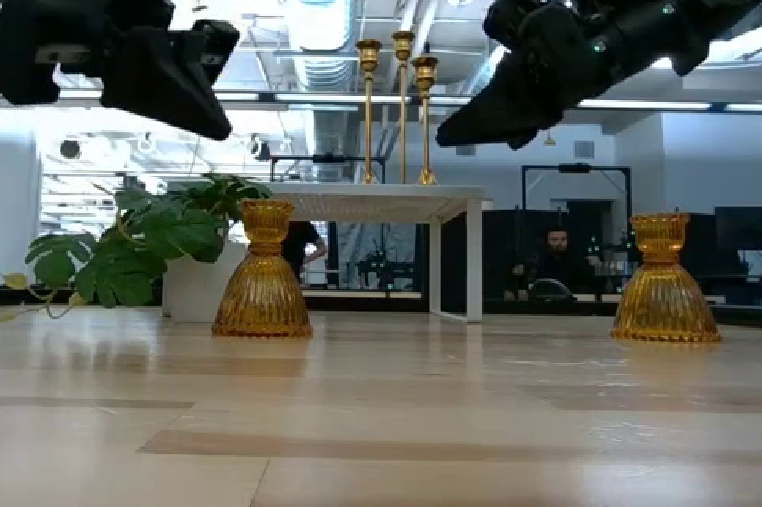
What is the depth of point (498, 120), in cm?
40.6
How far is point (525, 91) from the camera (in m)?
0.387
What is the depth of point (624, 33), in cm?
39.7
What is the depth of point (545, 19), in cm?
34.1
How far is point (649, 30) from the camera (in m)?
0.396
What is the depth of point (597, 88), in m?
0.414
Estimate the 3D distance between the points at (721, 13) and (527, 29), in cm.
17.4
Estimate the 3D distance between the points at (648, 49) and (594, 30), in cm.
4.3
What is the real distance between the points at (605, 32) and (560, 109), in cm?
6.5
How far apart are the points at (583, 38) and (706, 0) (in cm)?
14.5
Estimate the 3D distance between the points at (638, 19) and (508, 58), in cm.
11.0
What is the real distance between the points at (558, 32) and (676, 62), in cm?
16.1
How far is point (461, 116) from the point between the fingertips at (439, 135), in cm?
2.7
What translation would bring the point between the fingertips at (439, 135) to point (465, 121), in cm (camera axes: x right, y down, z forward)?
1.7, -0.7, -2.2
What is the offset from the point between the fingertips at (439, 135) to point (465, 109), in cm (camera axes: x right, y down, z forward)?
1.7, -1.7, -2.2
